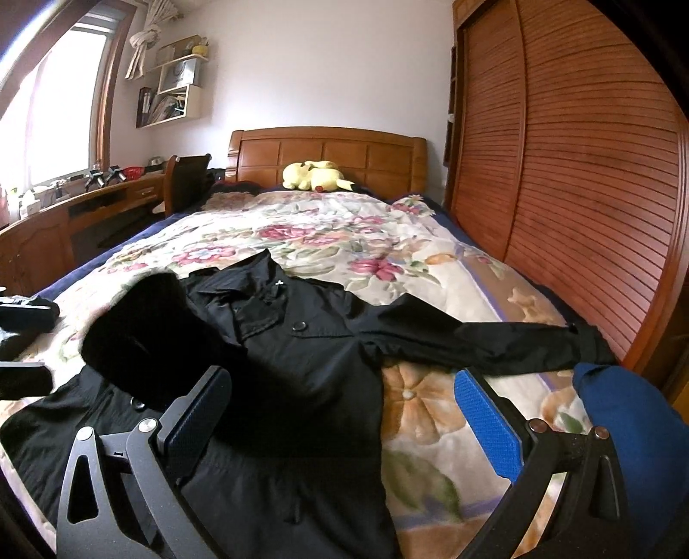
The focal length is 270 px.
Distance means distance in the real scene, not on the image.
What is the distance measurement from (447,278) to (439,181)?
58.84 inches

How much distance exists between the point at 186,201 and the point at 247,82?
107.3cm

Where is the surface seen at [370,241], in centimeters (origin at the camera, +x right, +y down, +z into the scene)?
(9.0, -17.0, 88.0)

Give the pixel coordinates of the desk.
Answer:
[65, 202]

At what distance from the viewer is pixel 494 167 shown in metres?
0.911

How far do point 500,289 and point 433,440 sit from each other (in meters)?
0.382

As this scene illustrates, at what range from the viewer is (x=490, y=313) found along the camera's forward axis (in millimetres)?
457

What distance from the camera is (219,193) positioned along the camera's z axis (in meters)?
1.470

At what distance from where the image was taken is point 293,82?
1.448 metres

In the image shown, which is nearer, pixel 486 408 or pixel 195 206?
pixel 486 408

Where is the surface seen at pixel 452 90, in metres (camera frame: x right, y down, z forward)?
(0.775, -1.437, 1.361)

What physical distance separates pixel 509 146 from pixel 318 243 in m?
0.833

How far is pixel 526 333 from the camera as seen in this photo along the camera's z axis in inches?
14.74

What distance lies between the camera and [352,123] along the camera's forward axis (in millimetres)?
1601

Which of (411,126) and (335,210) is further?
(411,126)

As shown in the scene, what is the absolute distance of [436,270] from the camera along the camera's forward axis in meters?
0.625

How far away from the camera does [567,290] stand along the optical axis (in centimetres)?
51.7

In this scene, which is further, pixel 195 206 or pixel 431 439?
pixel 195 206
